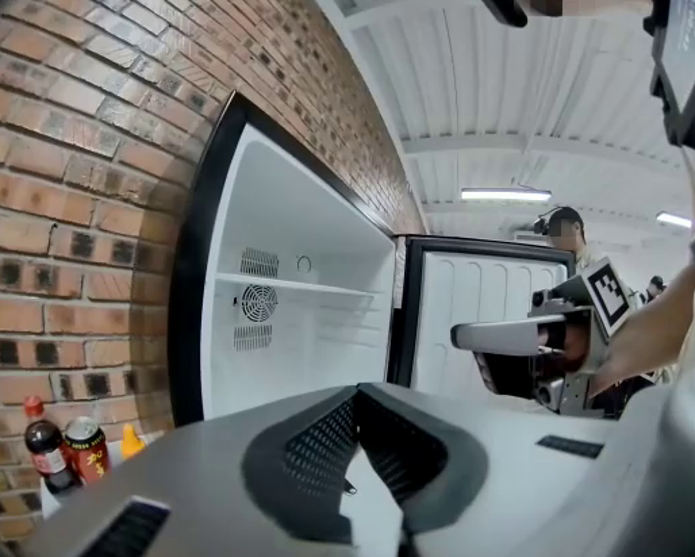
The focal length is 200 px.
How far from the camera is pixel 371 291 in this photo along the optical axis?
44.4cm

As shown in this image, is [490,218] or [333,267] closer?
[333,267]

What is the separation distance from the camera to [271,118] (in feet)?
0.45

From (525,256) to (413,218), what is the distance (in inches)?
92.05

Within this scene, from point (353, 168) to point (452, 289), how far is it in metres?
0.86

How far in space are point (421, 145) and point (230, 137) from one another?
255.4cm

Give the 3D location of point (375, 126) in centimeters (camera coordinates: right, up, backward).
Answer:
(18.2, 104.0, -120.4)

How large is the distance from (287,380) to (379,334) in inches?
9.27

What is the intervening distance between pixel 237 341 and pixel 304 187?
0.920 feet

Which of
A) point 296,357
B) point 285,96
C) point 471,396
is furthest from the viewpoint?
point 285,96

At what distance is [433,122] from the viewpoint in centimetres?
172.5

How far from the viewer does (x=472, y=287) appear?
374 millimetres

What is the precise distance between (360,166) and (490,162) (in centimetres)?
208.8

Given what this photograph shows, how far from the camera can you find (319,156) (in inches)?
28.63

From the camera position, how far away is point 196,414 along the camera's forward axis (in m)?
0.10

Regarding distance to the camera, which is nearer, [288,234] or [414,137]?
[288,234]

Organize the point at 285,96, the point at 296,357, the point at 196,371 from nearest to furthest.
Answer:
1. the point at 196,371
2. the point at 296,357
3. the point at 285,96

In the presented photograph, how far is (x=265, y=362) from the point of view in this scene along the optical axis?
1.248 ft

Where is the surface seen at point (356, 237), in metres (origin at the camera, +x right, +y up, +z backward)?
(0.016, 0.077, -0.377)

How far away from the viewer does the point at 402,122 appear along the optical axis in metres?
1.79

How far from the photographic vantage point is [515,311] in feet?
1.10

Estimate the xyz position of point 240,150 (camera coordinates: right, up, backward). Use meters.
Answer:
(-0.074, 0.088, -0.119)

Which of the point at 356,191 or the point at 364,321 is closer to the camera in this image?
the point at 364,321
